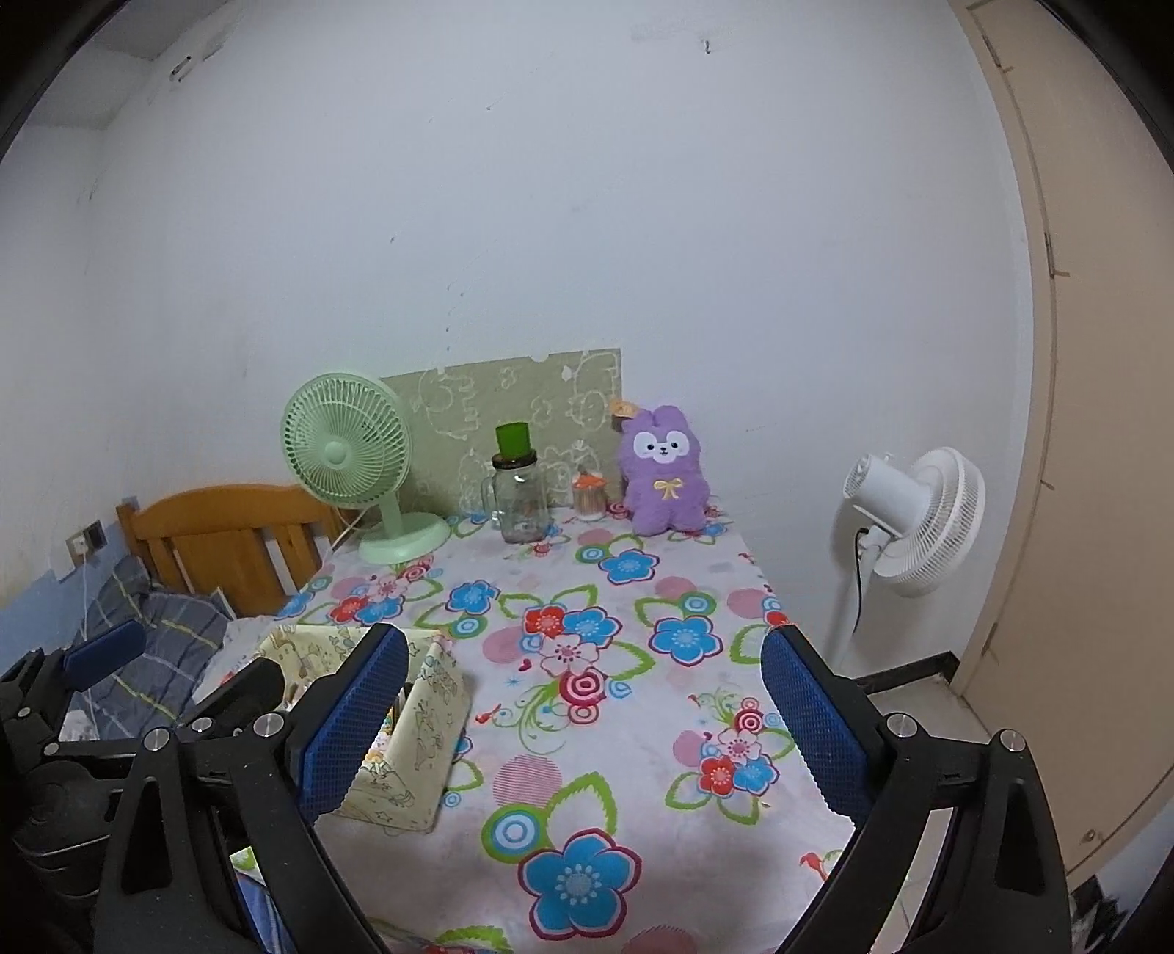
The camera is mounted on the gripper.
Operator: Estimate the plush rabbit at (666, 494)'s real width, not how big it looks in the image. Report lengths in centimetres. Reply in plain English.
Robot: To fit around the plush rabbit at (666, 494), the fingers should spread 12.3 cm.
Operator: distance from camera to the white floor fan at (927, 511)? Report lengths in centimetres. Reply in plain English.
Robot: The white floor fan at (927, 511) appears at a camera distance of 62.3 cm.
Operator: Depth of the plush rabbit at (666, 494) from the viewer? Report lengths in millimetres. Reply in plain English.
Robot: The range from the camera to the plush rabbit at (666, 494) is 691 mm.
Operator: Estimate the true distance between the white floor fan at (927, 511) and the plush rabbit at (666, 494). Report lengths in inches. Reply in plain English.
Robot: Straight-line distance, the white floor fan at (927, 511) to the plush rabbit at (666, 494): 18.8 in.
